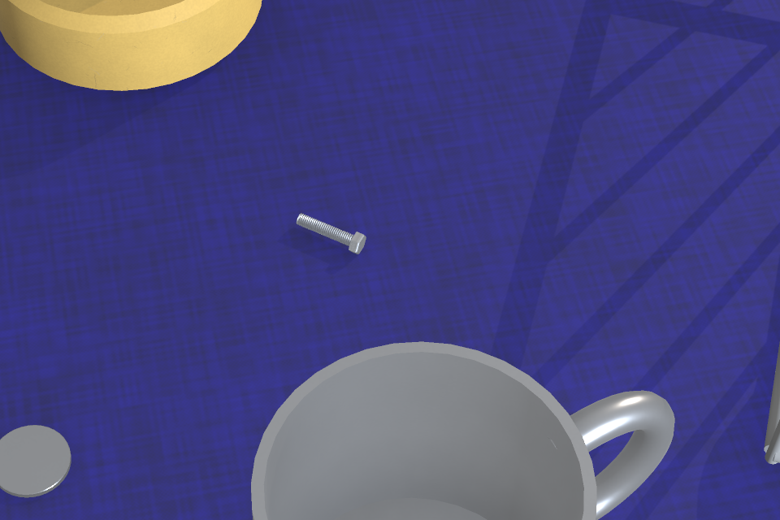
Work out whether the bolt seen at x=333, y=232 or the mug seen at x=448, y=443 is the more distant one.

bolt

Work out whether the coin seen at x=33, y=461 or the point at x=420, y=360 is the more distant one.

coin seen at x=33, y=461

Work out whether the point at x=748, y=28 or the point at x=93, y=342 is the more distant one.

point at x=748, y=28

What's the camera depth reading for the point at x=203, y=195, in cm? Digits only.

54.4

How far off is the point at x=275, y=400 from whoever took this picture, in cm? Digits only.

49.9

